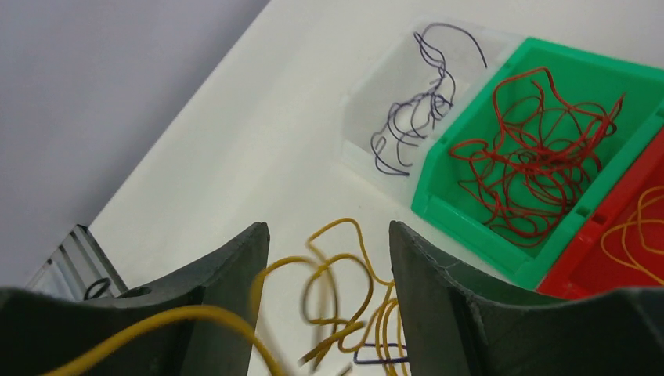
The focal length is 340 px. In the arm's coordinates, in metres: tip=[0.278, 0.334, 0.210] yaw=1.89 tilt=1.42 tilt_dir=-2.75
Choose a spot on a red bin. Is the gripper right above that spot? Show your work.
Red bin: at (595, 271)
Going straight down, the gripper lands at: (420, 306)
Error right in the picture ≈ 0.140 m
Error up in the picture ≈ 0.014 m
Picture right, in the arm's axes = (cos(yaw), sin(yaw)) = (cos(1.89), sin(1.89)) = (-0.314, 0.949)
Picture up, in the arm's axes = (-sin(yaw), cos(yaw)) = (-0.949, -0.314)
Move = error right * picture right + error up * picture up = 0.140 * (-0.314, 0.949) + 0.014 * (-0.949, -0.314) = (-0.057, 0.128) m
New position = tip + move = (0.278, 0.334) + (-0.057, 0.128) = (0.221, 0.462) m
Distance to move = sqrt((-0.057)^2 + 0.128^2) = 0.140 m
Lined up (within 0.02 m)? 0.140 >= 0.02, so no
